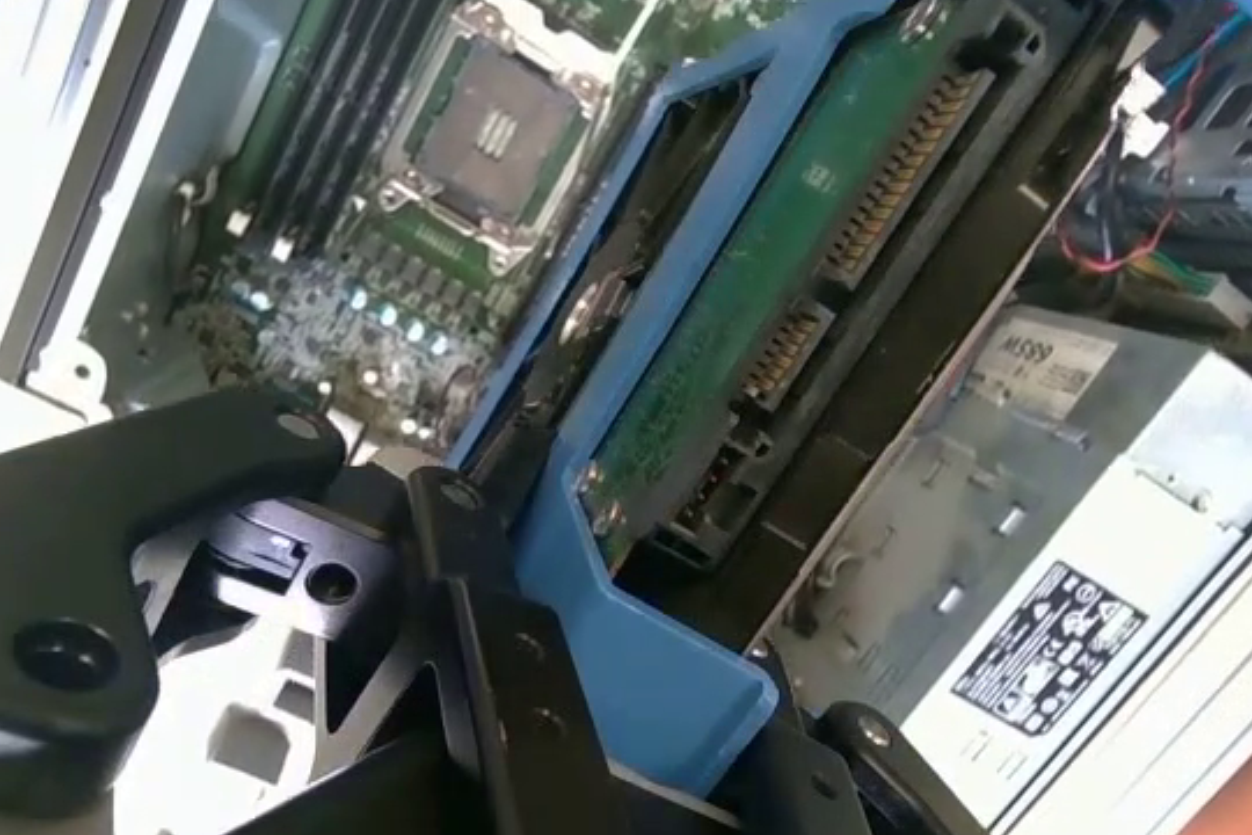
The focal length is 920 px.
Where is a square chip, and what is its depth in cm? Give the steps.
Pixel: (497, 133)
Opposite edges: (461, 214), (536, 69)
Size in pixels = sqrt((536 - 461)**2 + (214 - 69)**2) = 163 px
Physical size ~ 6.9 cm
Distance from the camera = focal length * physical size / size in pixels = 920 * 6.9 / 163 = 38.9 cm
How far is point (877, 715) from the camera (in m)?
0.13
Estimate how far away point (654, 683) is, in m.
0.11
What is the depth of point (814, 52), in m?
0.13
